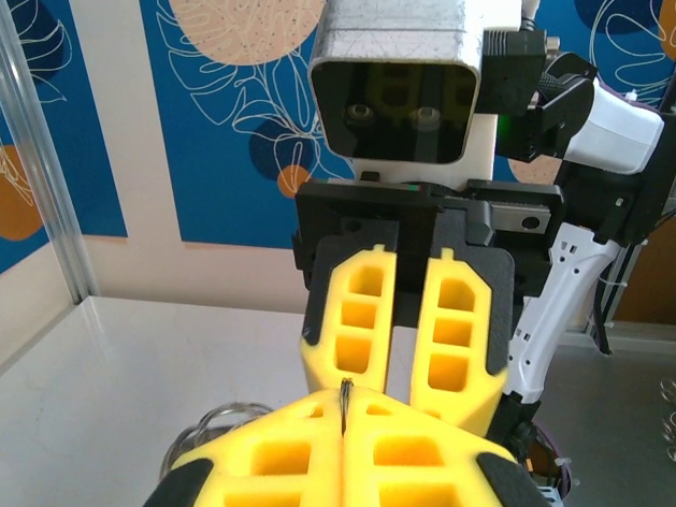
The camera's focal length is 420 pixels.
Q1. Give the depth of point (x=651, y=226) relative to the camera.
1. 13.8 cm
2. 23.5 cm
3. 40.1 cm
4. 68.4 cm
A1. 3

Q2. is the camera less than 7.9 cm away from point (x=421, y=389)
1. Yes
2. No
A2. 2

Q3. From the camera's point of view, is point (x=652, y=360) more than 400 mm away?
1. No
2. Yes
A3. 2

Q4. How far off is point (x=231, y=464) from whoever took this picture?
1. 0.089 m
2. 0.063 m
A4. 2

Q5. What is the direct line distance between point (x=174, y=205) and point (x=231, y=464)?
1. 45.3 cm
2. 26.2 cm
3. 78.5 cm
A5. 3

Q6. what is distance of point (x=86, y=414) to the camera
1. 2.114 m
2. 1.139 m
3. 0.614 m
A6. 3

